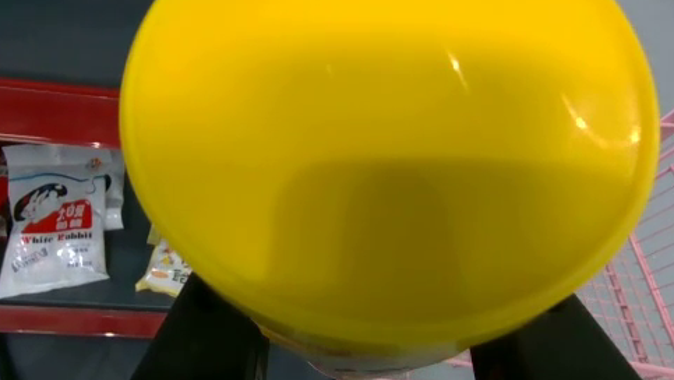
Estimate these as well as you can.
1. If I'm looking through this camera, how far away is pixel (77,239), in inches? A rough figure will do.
24
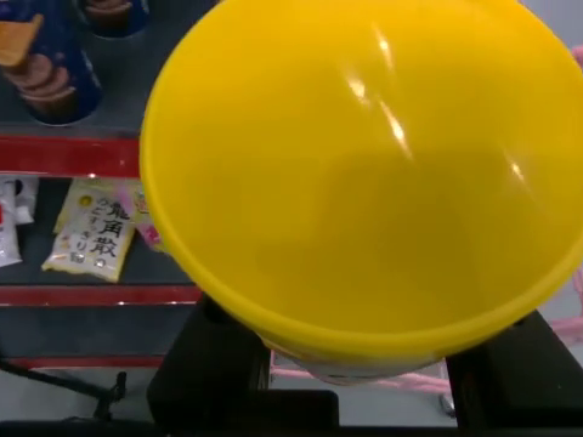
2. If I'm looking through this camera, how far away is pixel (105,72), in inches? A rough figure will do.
16
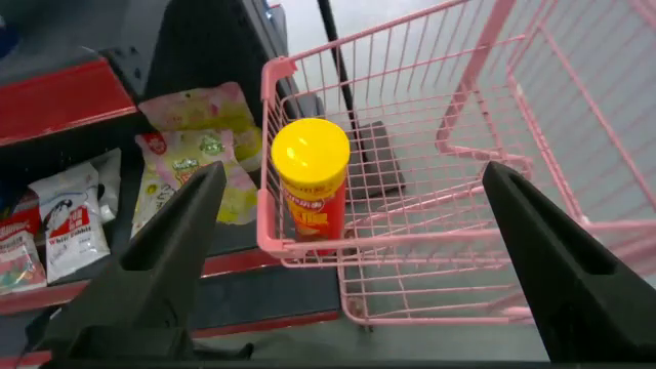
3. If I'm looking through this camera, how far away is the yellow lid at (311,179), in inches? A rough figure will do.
11
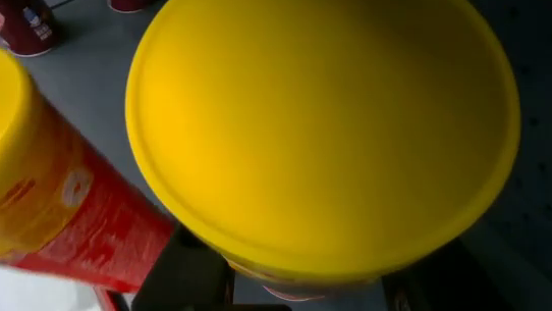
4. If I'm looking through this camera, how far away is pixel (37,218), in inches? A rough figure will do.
4
